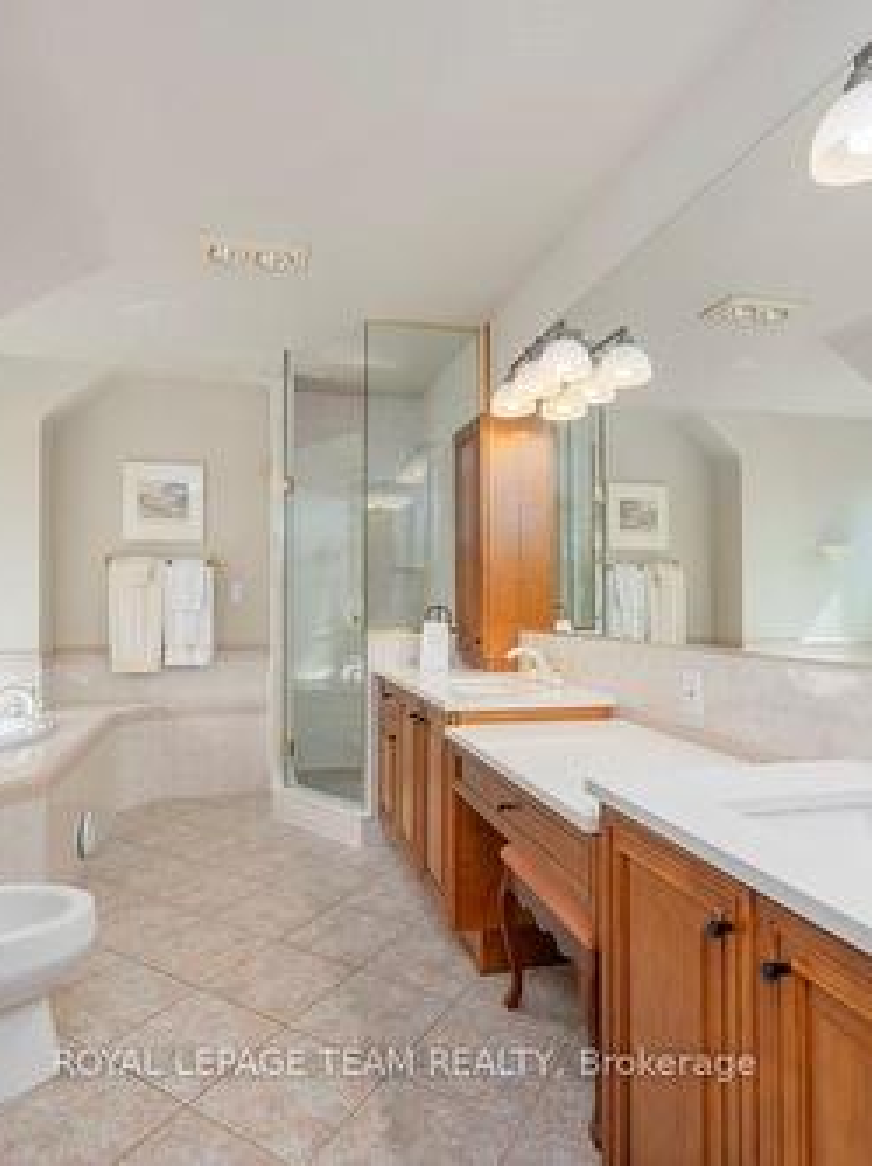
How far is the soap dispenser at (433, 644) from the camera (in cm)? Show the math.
Endpoints: (438, 604), (434, 675)
Physical size ≈ 32.7 cm
Size in the image = √((438 - 434)² + (675 - 604)²) = 71 px
Focal length ≈ 700 px
Distance from the camera = focal length × physical size / size in the image = 700 × 32.7 / 71 = 322.4 cm
